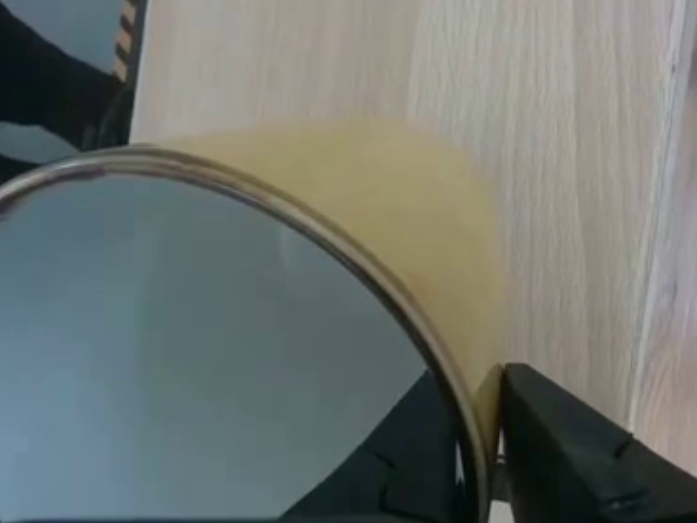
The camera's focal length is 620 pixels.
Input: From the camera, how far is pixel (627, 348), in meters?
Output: Roughly 0.191 m.
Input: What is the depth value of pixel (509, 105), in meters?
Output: I'd estimate 0.205 m.
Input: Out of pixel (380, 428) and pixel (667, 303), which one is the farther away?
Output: That would be pixel (667, 303).
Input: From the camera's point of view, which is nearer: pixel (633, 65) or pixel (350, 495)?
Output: Pixel (350, 495), I think.
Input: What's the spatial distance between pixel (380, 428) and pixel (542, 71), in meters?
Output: 0.163 m or so.
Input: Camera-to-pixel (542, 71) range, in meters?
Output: I'd estimate 0.203 m.
